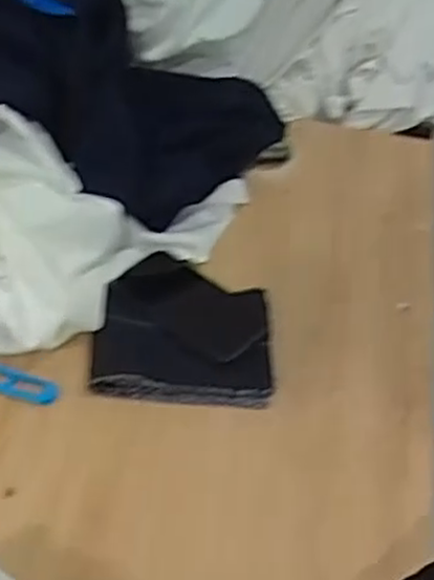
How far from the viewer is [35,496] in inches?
24.23

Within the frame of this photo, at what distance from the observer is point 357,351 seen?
2.492 ft

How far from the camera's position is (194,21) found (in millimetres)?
896

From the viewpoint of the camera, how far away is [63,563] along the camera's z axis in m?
0.582

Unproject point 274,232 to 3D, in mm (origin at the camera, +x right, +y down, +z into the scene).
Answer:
(63, -65, 863)

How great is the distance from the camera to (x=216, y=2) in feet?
2.936

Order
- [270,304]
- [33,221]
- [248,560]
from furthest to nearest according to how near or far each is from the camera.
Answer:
[270,304] > [33,221] > [248,560]

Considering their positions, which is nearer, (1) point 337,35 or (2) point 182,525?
(2) point 182,525

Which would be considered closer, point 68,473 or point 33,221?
point 68,473

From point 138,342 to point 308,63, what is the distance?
47.4 centimetres

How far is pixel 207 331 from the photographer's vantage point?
0.738 m

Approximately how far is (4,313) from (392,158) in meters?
0.551

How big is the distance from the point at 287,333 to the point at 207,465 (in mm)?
166

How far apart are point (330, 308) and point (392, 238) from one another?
16.8 centimetres

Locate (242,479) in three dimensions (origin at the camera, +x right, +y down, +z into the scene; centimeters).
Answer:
(2.1, 16.1, 65.3)

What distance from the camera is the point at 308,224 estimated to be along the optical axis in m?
0.895

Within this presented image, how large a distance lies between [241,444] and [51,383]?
180 millimetres

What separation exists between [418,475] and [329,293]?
0.212m

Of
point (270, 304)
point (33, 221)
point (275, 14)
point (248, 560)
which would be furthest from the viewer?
point (275, 14)

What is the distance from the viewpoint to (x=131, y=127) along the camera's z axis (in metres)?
0.792

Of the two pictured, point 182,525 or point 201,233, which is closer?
point 182,525

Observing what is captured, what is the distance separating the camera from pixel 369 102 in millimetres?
1023

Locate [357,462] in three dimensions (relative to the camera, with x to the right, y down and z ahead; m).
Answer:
(0.121, 0.149, 0.679)
